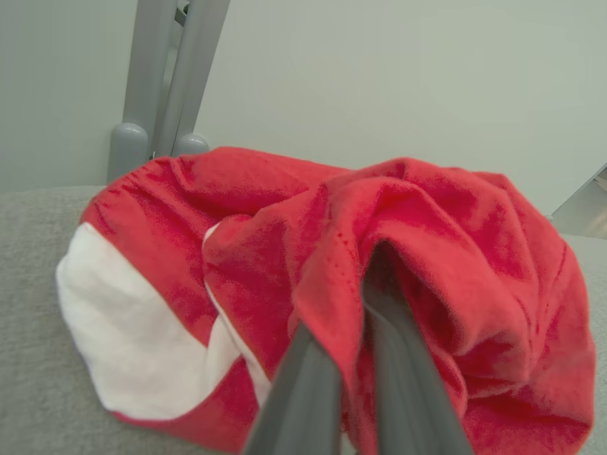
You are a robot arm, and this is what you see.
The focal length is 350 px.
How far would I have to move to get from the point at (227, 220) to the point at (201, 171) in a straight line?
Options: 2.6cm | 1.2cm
2.6cm
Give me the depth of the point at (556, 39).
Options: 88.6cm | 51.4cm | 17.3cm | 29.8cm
51.4cm
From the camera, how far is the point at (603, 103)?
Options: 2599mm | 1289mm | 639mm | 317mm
639mm
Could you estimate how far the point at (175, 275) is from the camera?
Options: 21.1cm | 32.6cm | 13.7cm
13.7cm
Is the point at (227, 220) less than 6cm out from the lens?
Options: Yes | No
No
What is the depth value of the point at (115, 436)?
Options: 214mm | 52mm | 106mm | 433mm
106mm
